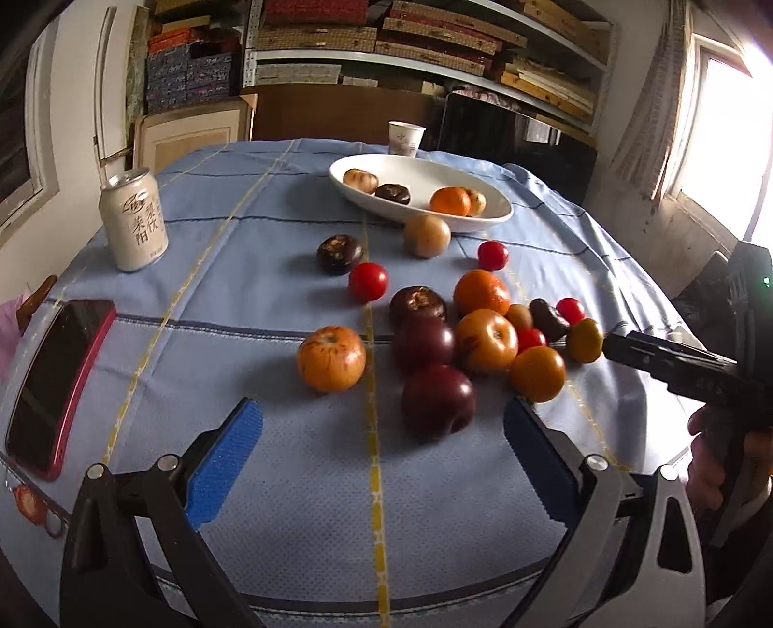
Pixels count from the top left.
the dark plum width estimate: 0.04 m
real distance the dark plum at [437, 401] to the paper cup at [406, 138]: 0.53 m
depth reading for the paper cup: 0.50 m
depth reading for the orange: 0.31 m
